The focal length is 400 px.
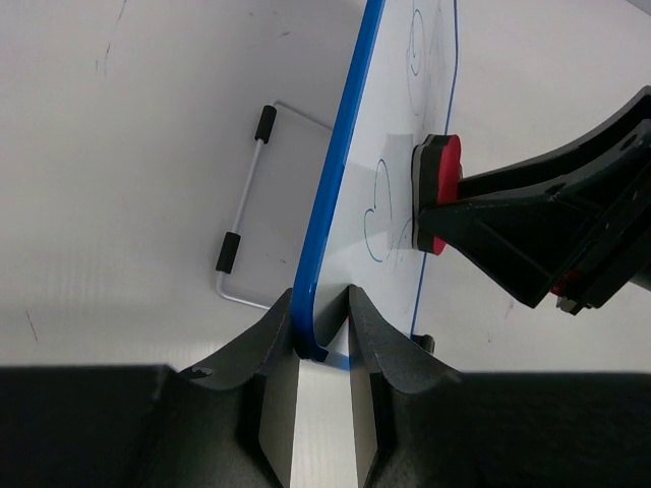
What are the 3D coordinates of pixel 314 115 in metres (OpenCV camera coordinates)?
(-0.010, -0.099, 0.292)

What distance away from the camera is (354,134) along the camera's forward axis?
0.122m

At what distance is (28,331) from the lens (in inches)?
7.93

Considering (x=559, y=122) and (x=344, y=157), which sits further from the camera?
(x=559, y=122)

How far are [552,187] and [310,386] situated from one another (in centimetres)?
18.5

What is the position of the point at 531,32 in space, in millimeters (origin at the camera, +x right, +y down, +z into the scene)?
(230, -247, 445)

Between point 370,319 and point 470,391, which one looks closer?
point 470,391

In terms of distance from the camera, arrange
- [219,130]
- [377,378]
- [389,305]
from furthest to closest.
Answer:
1. [219,130]
2. [389,305]
3. [377,378]

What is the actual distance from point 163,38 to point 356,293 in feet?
0.730

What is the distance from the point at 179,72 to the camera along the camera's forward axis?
254 millimetres

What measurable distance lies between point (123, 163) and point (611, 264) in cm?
25.9

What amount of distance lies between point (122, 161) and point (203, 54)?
0.092m

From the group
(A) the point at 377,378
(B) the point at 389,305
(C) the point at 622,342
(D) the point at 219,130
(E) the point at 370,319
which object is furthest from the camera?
(C) the point at 622,342

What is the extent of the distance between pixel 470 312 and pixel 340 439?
0.494 feet

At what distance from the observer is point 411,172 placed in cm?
22.3

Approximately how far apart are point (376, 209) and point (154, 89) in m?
0.175

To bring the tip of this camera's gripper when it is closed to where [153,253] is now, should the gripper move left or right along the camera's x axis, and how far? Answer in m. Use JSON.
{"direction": "left", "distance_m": 0.100}

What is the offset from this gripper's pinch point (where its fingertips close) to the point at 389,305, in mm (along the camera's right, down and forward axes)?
(32, 10, 51)

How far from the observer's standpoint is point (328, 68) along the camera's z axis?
0.303 meters

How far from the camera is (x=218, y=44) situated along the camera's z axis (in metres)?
0.268

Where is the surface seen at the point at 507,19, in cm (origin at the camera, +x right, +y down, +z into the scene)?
(19.4, -24.9, 42.7)

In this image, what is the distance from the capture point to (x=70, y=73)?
0.227 meters

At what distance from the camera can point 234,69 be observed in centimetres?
27.0

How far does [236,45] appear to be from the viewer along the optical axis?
27.4 cm

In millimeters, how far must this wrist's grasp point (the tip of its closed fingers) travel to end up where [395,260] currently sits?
63

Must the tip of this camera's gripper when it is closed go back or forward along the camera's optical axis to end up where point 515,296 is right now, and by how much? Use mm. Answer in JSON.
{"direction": "forward", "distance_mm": 58}

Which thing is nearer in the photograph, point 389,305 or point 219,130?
point 389,305
